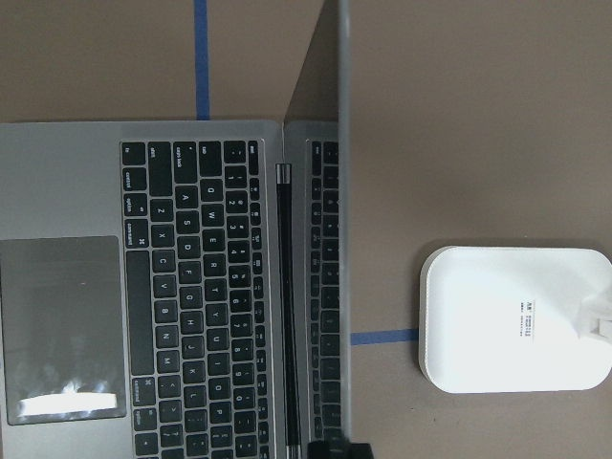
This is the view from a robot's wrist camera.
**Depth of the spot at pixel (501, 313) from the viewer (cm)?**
36.5 centimeters.

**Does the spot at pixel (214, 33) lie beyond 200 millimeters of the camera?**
Yes.

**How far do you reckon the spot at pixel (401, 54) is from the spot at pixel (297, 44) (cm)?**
8.5 centimeters.

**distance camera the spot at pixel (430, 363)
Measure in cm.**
36.0 centimeters.

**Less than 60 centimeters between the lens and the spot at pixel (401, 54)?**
Yes.

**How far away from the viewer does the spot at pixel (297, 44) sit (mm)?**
353 millimeters.

